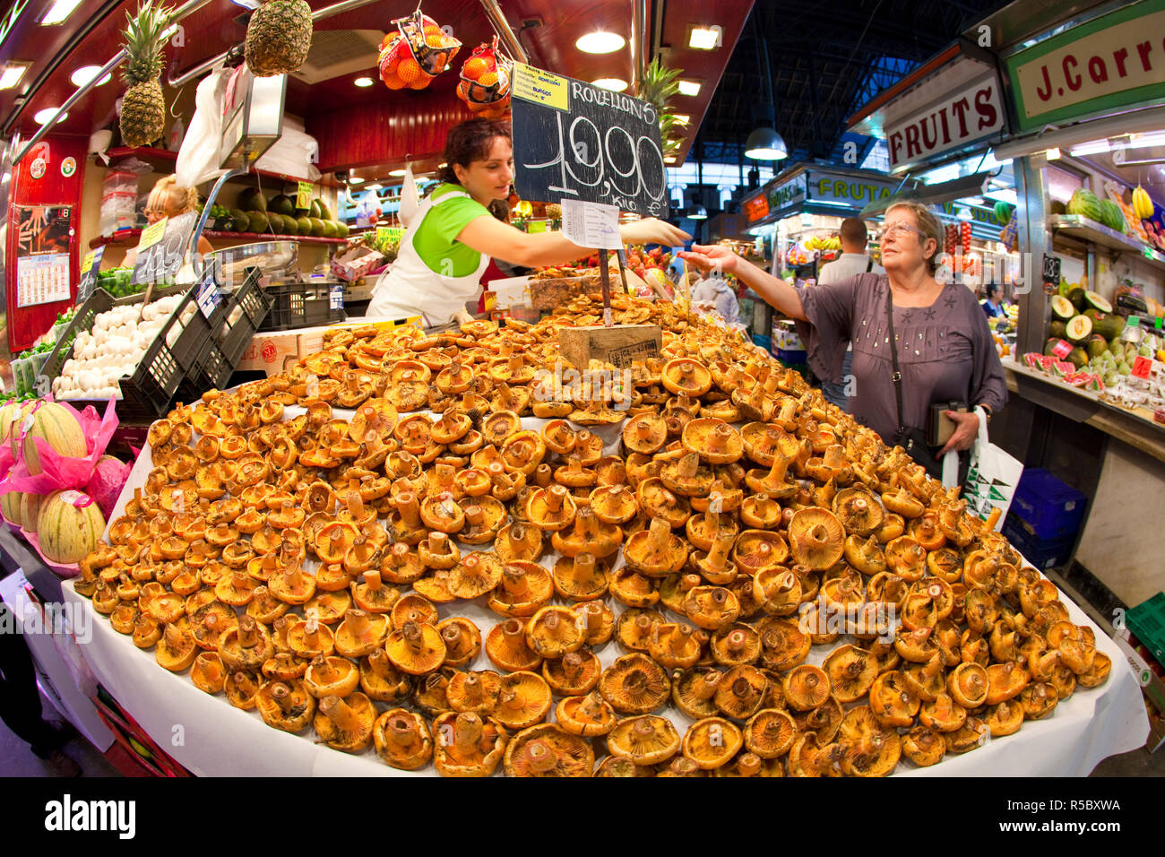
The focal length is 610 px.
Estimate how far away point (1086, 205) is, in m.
4.31
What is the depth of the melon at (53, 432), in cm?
206.4
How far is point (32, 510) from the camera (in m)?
2.12
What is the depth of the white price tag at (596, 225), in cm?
182.7
